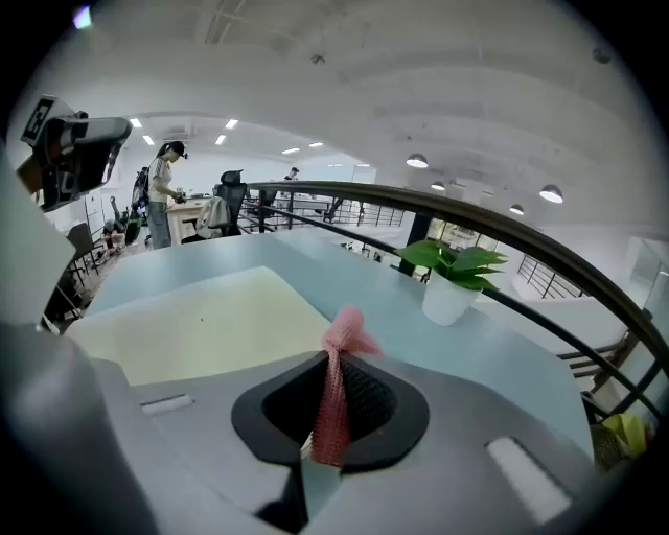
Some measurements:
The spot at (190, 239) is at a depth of 126.8 cm.
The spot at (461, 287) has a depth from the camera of 22.1 cm.
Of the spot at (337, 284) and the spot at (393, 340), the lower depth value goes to the spot at (393, 340).
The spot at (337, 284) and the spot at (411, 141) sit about 600.8 cm from each other.
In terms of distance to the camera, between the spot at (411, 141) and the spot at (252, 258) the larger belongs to the spot at (411, 141).
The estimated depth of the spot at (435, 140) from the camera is 335.5 cm.
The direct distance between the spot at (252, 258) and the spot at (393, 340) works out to 40.7 cm.
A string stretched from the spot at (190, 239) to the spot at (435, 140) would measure 603.9 cm.
